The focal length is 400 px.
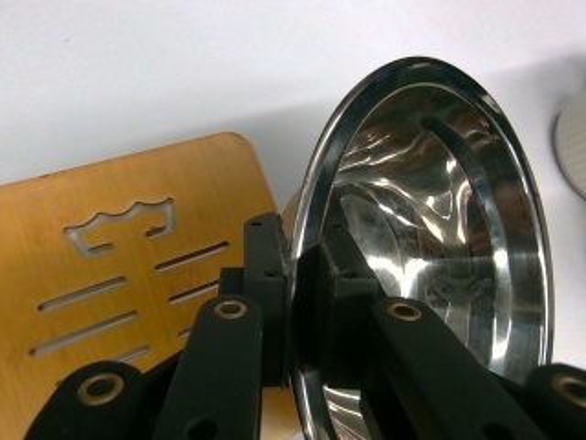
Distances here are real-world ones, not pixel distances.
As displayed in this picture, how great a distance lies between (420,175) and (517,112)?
0.15 m

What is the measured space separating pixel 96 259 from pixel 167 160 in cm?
5.5

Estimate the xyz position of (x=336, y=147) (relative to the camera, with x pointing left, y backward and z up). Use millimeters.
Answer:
(-10, -92, 17)

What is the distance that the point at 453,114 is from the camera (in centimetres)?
16.0

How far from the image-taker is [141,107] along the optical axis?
18.6 cm

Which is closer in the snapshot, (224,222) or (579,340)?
(224,222)

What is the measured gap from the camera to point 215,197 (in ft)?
0.61

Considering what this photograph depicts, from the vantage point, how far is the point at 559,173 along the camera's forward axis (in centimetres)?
28.4

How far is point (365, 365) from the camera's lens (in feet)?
0.25

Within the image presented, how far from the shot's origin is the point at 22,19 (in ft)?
0.57

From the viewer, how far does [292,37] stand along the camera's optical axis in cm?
22.8

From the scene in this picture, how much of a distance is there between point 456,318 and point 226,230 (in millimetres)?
109

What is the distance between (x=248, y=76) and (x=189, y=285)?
115 millimetres

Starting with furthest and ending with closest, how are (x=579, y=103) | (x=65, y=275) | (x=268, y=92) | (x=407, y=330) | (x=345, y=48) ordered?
1. (x=579, y=103)
2. (x=345, y=48)
3. (x=268, y=92)
4. (x=65, y=275)
5. (x=407, y=330)

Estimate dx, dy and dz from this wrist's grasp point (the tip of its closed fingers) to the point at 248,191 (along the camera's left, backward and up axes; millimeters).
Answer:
(21, -78, 21)

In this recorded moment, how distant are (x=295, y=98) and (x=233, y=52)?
41 mm

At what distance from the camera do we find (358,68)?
0.24 metres

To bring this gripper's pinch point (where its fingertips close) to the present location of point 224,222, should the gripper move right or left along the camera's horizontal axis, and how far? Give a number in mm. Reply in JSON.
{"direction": "left", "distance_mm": 31}

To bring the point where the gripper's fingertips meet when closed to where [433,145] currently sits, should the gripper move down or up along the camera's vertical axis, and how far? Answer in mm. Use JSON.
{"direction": "up", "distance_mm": 39}

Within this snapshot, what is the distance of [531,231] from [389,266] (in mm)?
59

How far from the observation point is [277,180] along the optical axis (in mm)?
204

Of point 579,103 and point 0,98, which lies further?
point 579,103

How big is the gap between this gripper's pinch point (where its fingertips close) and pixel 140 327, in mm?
86

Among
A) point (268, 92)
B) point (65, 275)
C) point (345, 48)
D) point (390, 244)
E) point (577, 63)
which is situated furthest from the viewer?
point (577, 63)

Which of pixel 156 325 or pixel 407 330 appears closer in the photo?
pixel 407 330

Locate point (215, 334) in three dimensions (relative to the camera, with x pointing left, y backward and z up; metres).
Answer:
(0.013, -0.064, -0.019)

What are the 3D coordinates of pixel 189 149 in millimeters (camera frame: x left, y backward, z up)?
(49, -185, 34)
